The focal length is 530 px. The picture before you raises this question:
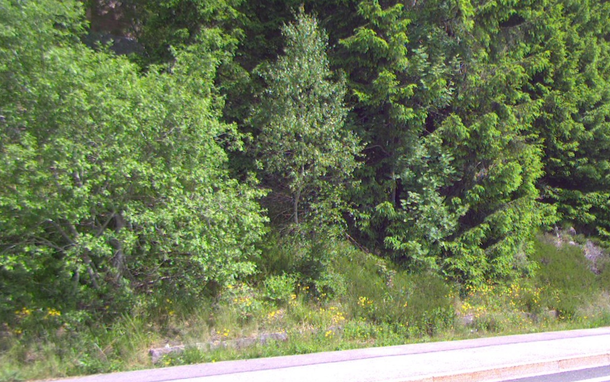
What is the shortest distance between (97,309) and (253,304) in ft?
7.52

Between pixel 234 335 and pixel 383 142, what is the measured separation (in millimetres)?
6055

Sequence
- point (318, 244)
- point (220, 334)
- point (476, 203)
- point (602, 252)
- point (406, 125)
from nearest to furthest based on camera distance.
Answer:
1. point (220, 334)
2. point (318, 244)
3. point (406, 125)
4. point (476, 203)
5. point (602, 252)

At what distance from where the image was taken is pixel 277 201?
12555mm

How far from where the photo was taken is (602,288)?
12.7m

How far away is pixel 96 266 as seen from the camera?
859cm

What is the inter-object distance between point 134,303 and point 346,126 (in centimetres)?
564

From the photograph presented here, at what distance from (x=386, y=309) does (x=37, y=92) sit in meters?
6.43

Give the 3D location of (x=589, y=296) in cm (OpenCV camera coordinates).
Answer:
(707, 248, 1224)

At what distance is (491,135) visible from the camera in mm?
14108

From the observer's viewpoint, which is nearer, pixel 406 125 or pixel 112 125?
pixel 112 125

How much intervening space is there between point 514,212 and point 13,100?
35.4ft

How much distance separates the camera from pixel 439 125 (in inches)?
461

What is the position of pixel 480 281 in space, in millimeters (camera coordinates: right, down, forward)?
(3953, 1937, 11426)

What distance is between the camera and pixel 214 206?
29.1 feet

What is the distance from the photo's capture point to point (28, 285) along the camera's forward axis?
785cm

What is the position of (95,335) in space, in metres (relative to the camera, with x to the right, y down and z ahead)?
(-2.76, 1.84, 7.19)

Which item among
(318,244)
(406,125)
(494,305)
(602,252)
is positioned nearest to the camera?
(318,244)

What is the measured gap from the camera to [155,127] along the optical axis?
809cm

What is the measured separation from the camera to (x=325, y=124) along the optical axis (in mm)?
9767

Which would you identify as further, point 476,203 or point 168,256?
point 476,203

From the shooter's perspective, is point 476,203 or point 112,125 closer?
point 112,125

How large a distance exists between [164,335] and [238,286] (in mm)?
2318
